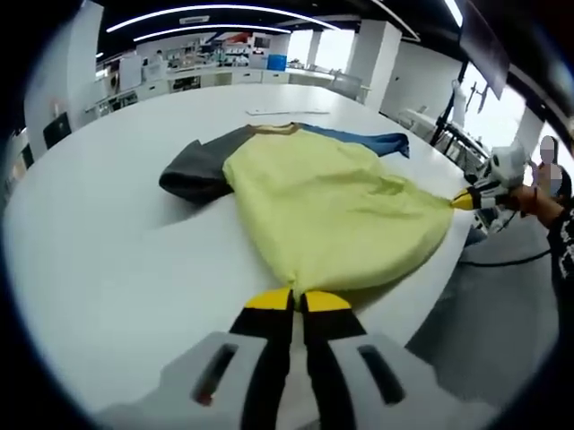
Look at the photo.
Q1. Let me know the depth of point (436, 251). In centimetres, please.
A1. 22.3 centimetres

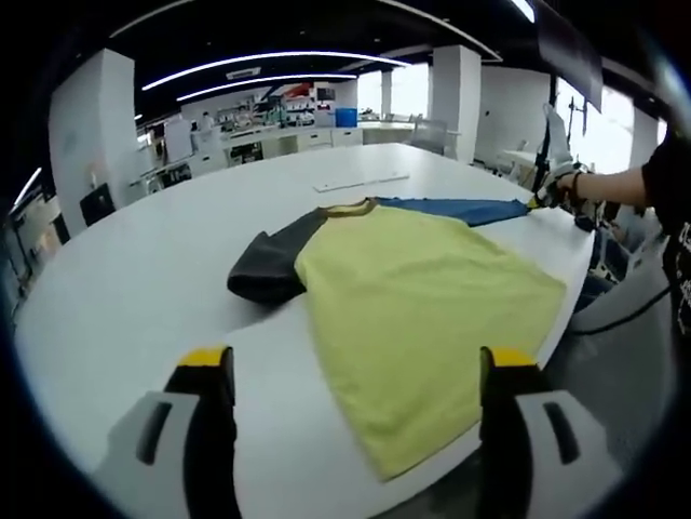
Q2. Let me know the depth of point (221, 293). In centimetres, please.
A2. 27.6 centimetres

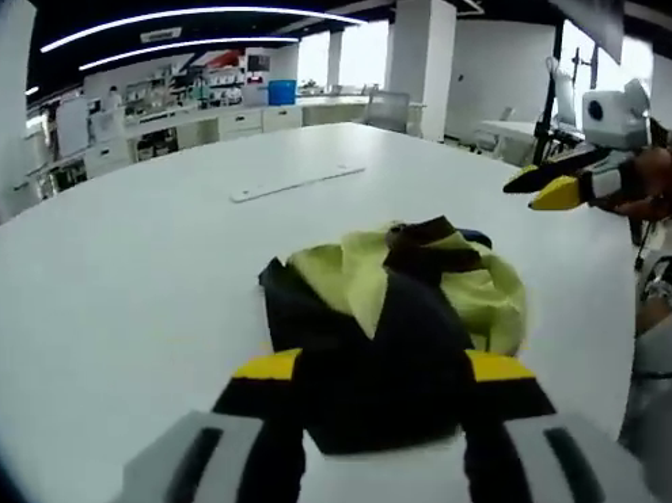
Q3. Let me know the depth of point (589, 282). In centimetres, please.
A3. 26.1 centimetres

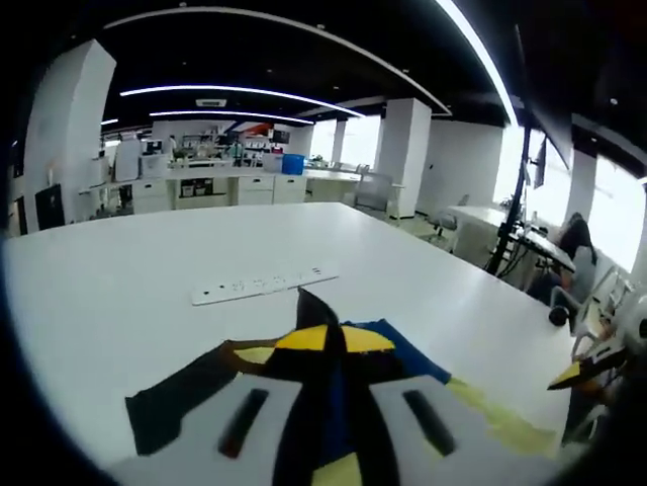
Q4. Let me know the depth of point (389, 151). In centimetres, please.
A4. 426.6 centimetres

